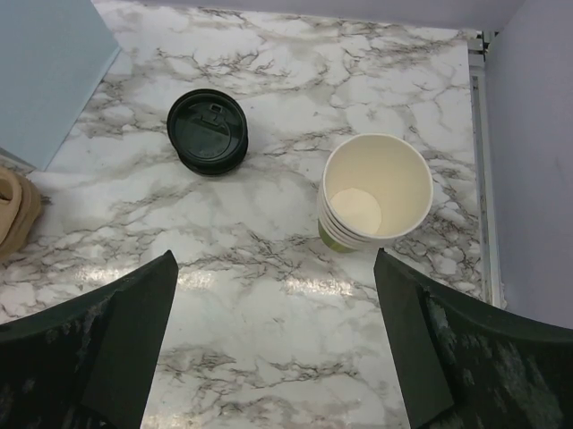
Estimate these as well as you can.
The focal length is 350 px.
Input: By how much does the camera's distance to the surface at (12, 231) exceed its distance to the surface at (393, 275)? Use a full sentence.
Output: The depth of the surface at (12, 231) exceeds that of the surface at (393, 275) by 257 mm.
Input: Please tell me whether the surface at (148, 335) or the surface at (283, 159) is farther from the camera. Use a full sentence.
Output: Comparing the surface at (148, 335) with the surface at (283, 159), the object at greater depth is the surface at (283, 159).
Input: For this image, determine the depth of the surface at (525, 137). Use a full sentence.
Output: The surface at (525, 137) appears at a camera distance of 452 mm.
Input: How far is the surface at (393, 275) away from the surface at (295, 15)? Use a full sentence.
Output: distance from the surface at (393, 275) to the surface at (295, 15) is roughly 529 mm
Input: Kindly provide the distance between the surface at (283, 159) and the surface at (260, 348). Use a full sentence.
Output: The distance of the surface at (283, 159) from the surface at (260, 348) is about 241 mm.
Input: For this image, is the camera closer to the surface at (260, 348) or not, when compared with the surface at (295, 15)?
Output: Yep
Input: how far away is the surface at (148, 335) from the surface at (525, 137)
Use a full sentence.
Output: The direct distance between the surface at (525, 137) and the surface at (148, 335) works out to 508 mm.
